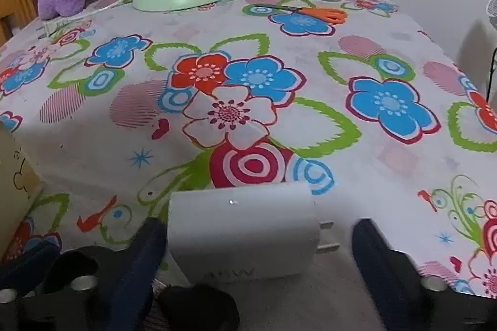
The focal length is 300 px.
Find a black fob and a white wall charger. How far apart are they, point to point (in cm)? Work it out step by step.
Black fob: at (203, 317), depth ~ 11.2 cm
White wall charger: at (246, 235), depth ~ 10.2 cm
Offset in the image plane ~ 4.7 cm
Depth offset = 11.2 - 10.2 = 1.0 cm
Total distance = sqrt(offset in the image plane**2 + depth offset**2) = sqrt(4.7**2 + 1.0**2) = 4.8 cm
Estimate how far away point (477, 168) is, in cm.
17.5
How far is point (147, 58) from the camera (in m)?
0.276
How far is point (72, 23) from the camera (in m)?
0.392
